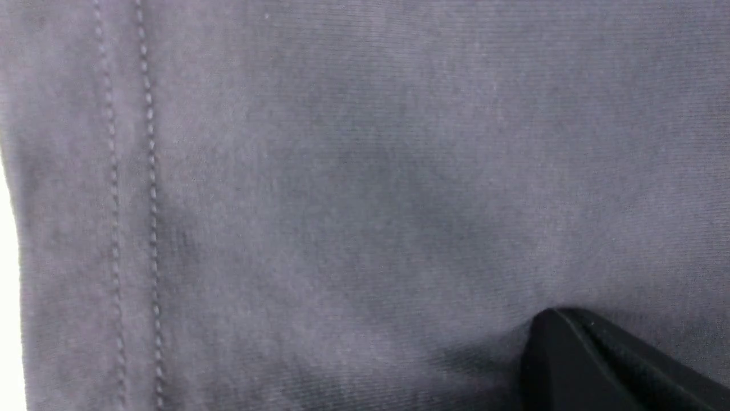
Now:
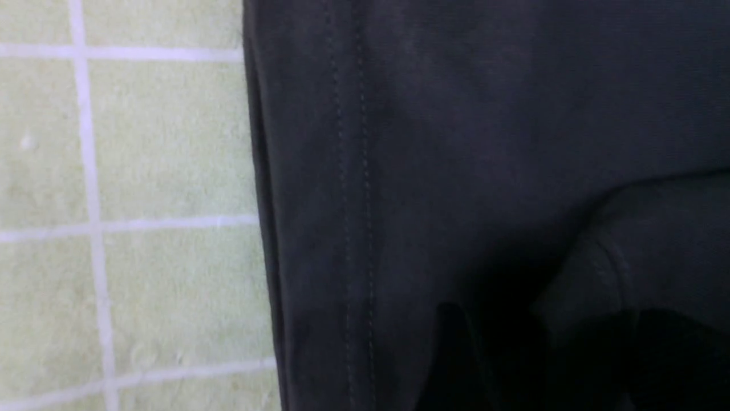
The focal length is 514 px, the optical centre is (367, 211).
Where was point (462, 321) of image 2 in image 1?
on the gripper
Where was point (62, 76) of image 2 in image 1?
out of view
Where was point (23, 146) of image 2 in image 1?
out of view
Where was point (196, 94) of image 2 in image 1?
out of view
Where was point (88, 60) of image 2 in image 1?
out of view
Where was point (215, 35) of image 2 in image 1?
out of view
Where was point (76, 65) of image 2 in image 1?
out of view
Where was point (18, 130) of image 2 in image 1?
out of view
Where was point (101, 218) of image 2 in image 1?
out of view
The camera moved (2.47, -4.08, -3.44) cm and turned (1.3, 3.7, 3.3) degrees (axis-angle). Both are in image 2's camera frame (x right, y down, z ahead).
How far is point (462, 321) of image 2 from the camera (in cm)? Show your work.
Match in image 1: it moves with the camera, so can't triangulate
Depth by eye ≈ 10.6 cm
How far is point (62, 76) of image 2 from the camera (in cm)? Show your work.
Match in image 1: out of view, so can't triangulate
Depth by eye ≈ 11.4 cm
